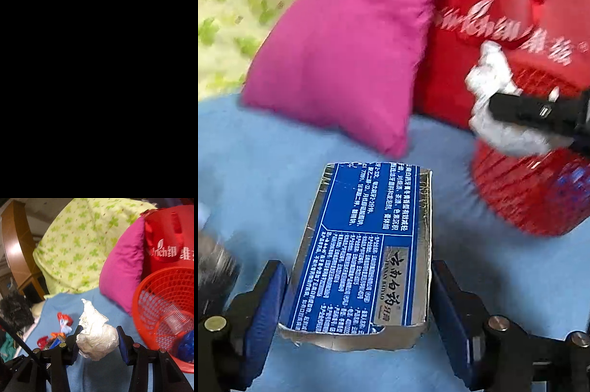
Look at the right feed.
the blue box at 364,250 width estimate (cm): 5
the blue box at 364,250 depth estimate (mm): 116
